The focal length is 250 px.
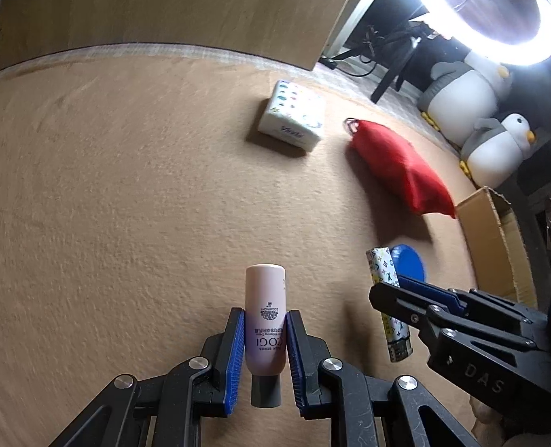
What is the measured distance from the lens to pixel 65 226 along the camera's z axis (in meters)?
0.12

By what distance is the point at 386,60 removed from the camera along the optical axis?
1.398 feet

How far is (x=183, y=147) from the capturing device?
178 millimetres

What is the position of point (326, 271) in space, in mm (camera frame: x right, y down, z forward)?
(37, 34, 173)

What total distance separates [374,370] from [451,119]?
0.53 m

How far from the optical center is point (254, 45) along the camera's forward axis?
0.940 ft

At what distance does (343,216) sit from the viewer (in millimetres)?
203

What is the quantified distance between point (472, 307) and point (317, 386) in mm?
138

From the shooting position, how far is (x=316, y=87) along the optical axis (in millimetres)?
298

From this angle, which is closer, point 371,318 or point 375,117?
point 371,318

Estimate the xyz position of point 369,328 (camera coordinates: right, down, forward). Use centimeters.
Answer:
(7.1, 7.6, 16.5)

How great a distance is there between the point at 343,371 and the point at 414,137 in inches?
15.99

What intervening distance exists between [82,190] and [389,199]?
0.894 ft

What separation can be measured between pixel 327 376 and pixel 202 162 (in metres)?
0.16

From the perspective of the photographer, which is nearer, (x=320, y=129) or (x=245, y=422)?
(x=245, y=422)

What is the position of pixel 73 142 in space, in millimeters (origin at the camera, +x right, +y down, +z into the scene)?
(-161, -72, 145)

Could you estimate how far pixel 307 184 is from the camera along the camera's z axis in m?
0.20

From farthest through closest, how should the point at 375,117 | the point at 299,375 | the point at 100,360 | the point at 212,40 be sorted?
the point at 375,117 > the point at 212,40 > the point at 100,360 > the point at 299,375

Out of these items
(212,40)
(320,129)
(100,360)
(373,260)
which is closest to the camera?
(100,360)

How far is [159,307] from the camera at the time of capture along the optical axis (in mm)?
123

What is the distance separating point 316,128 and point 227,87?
0.11 m

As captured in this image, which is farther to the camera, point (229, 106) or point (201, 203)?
point (229, 106)

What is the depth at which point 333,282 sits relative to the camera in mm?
171
